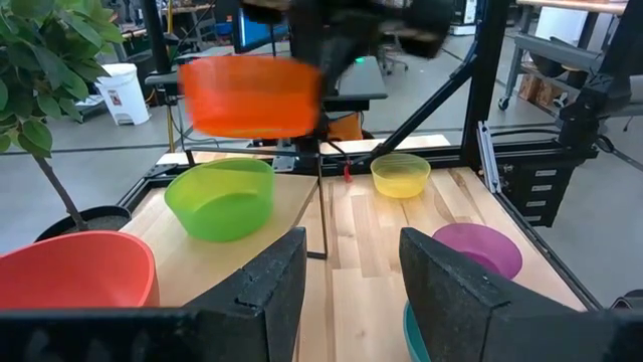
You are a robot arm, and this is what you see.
Operator: Would a gripper starting at the left edge of the image have less or more risk of hitting the lime green bowl at (219, 194) than one at the right edge?
Robot: more
Operator: Suppose a camera move to centre the lime green bowl at (219, 194) is too small. Which side of centre will the lime green bowl at (219, 194) still be on, left or right?
Robot: left
Operator: If this image were projected onto a see-through screen, is the orange plastic bowl at (83, 269) on the left or right for viewers on the projector's side?
Robot: left
